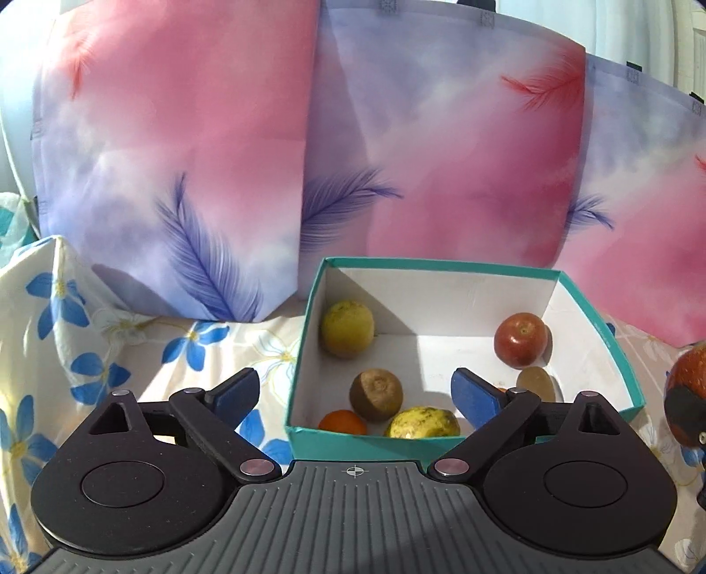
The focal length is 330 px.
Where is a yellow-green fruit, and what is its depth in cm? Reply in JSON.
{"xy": [347, 323], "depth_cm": 34.6}
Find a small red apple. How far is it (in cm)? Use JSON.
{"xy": [520, 339], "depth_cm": 34.2}
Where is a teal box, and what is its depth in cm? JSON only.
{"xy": [437, 313], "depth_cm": 38.7}
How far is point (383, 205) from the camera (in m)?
0.412
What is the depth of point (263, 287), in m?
0.405
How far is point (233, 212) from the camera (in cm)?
36.3
